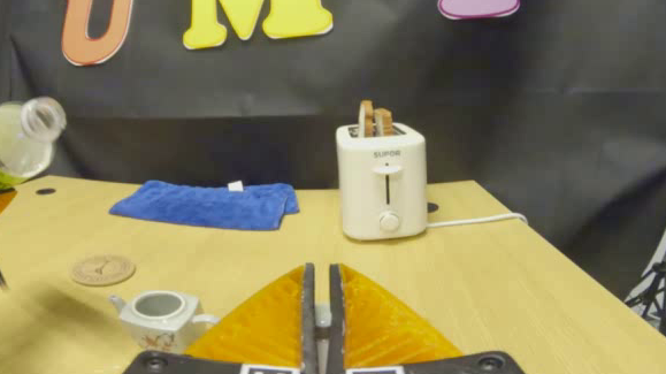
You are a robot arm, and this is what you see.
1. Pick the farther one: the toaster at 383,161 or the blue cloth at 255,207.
the blue cloth
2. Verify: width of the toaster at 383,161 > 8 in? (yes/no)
no
